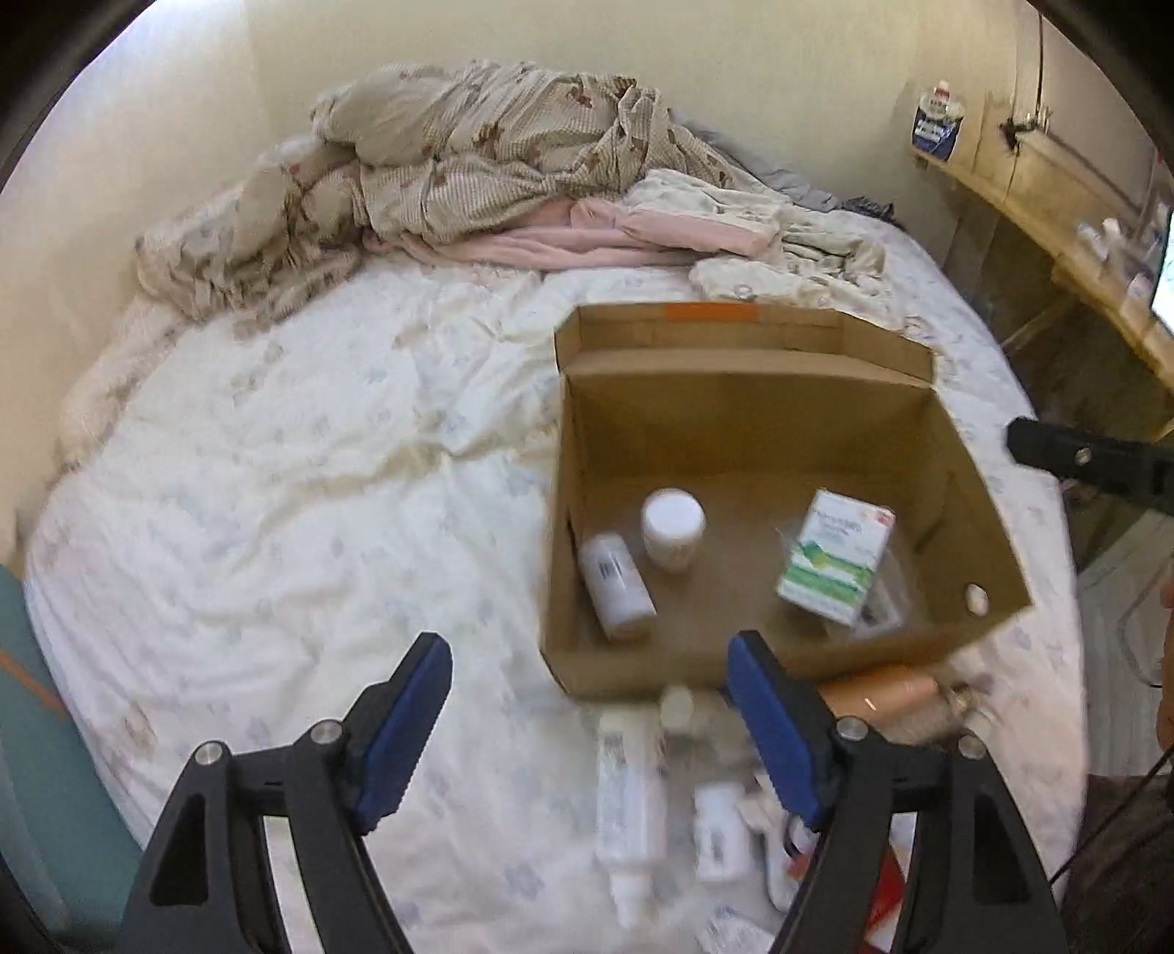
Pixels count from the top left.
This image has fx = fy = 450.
The white bottle at x=625, y=610 lies at roughly 256 mm from the camera.
The white-capped jar at x=670, y=518 is approximately 39 mm in width.
In real life, the white-capped jar at x=670, y=518 is about 55 mm long.
In camera coordinates, the white-capped jar at x=670, y=518 has a depth of 279 mm.
The image puts the cardboard box at a depth of 301 mm.
